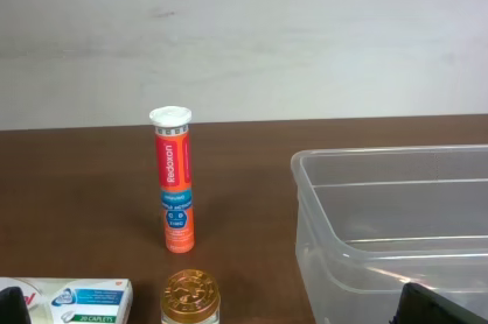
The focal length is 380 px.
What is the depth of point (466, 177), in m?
0.332
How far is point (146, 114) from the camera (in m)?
0.616
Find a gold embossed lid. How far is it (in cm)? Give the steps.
Pixel: (189, 301)
Endpoints: (162, 296), (218, 296)
Apparent span = 218 - 162 = 56 px
Real span ≈ 3.7 cm
Distance = focal length * real span / apparent span = 380 * 3.7 / 56 = 25.1 cm
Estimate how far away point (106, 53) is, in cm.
56.5
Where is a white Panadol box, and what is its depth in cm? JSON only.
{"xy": [78, 307], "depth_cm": 26.7}
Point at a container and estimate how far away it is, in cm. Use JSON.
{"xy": [452, 218], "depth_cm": 35.5}
